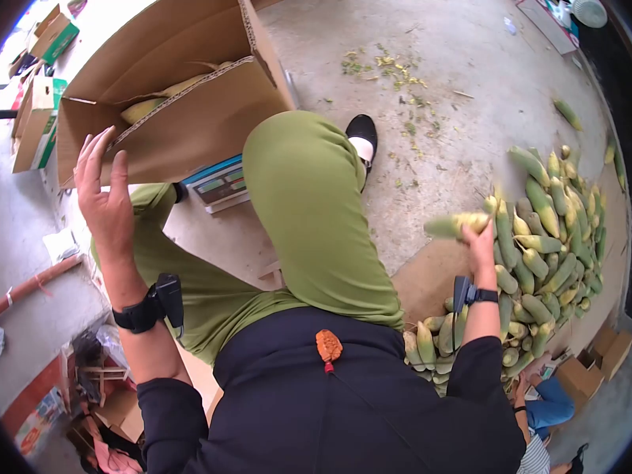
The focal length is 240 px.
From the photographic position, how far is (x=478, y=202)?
64.3 centimetres

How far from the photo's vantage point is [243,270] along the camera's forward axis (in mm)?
739

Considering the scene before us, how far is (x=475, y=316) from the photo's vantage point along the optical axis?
356mm

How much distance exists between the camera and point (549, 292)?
51.3cm

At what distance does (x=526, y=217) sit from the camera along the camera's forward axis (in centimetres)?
58.4

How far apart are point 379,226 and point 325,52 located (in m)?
0.547

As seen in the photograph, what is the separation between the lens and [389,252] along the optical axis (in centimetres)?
69.9

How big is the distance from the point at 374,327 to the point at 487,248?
0.299 metres

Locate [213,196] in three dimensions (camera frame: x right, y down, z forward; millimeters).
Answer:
(-291, -114, 637)

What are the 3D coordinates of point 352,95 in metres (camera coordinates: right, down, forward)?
(0.100, -0.392, 0.586)

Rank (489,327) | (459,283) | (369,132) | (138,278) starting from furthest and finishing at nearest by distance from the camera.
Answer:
(369,132), (459,283), (489,327), (138,278)

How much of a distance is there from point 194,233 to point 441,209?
77.0cm

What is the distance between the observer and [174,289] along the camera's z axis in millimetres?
256

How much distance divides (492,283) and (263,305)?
0.428 metres

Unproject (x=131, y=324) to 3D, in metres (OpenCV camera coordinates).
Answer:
(-0.215, 0.102, 0.209)

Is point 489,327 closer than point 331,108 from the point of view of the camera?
Yes

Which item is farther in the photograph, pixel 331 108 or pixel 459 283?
pixel 331 108

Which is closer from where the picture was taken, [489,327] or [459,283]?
[489,327]

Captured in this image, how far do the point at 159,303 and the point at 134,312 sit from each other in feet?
0.131

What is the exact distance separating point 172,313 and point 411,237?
635 millimetres

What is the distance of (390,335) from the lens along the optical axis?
33.3cm

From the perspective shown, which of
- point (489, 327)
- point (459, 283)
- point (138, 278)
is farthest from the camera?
point (459, 283)

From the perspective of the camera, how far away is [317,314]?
320 mm
